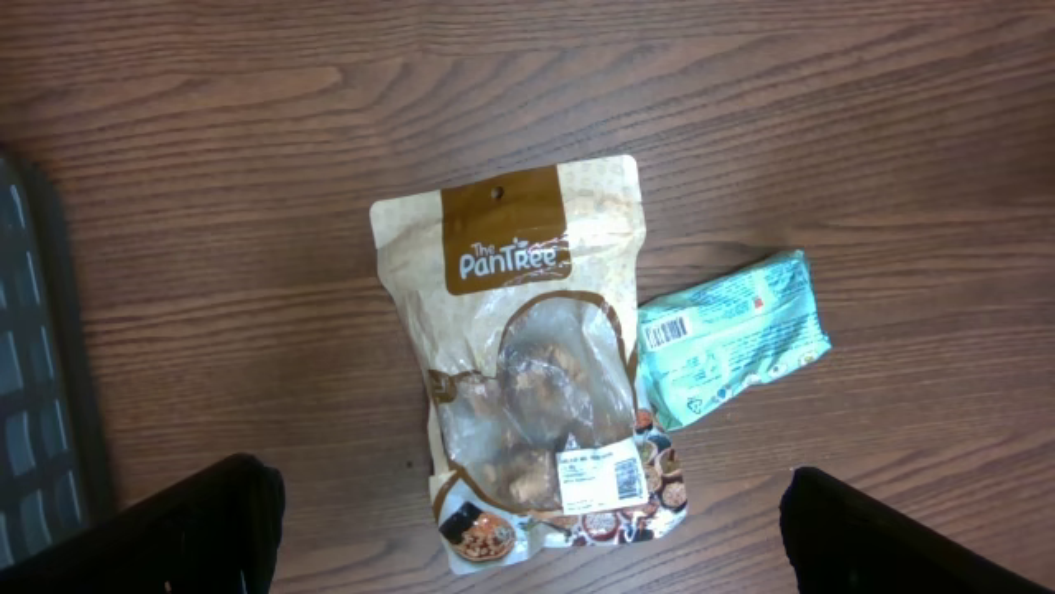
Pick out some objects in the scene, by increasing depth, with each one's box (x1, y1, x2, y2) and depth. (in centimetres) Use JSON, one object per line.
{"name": "dark gray plastic basket", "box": [0, 155, 112, 569], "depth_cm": 25.0}
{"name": "brown snack pouch", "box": [371, 157, 686, 573], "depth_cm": 29.1}
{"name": "light blue packet", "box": [638, 251, 831, 429], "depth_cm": 32.0}

